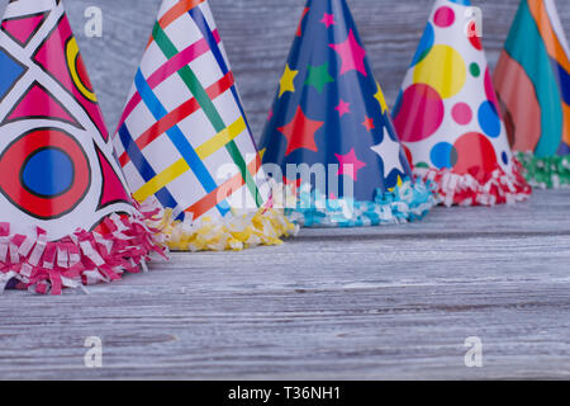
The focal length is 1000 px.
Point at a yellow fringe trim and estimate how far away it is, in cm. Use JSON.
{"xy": [227, 231], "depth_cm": 67.6}
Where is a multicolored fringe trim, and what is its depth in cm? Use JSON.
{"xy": [364, 211], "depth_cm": 75.9}
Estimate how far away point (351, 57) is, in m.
0.781
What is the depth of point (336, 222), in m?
0.755
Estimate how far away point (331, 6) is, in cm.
78.6
